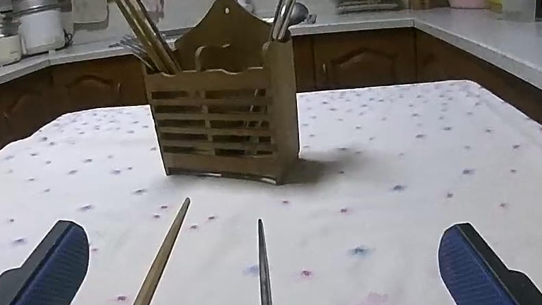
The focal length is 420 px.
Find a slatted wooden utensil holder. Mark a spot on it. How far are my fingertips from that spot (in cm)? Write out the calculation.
Where the fingertips would meet: pixel (264, 219), depth: about 12.9 cm
Slatted wooden utensil holder: pixel (226, 113), depth: about 41.4 cm
Ahead = object depth - fingertip depth = 41.4 - 12.9 = 28.5 cm
Right of the fingertips: about -3.5 cm
Down from the fingertips: about -2.6 cm
Distance = sqrt(ahead^2 + right^2 + down^2) = sqrt(28.5^2 + (-3.5)^2 + (-2.6)^2) = 28.8 cm
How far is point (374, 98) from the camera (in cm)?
65.6
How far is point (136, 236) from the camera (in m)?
0.335
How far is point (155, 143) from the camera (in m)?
0.565
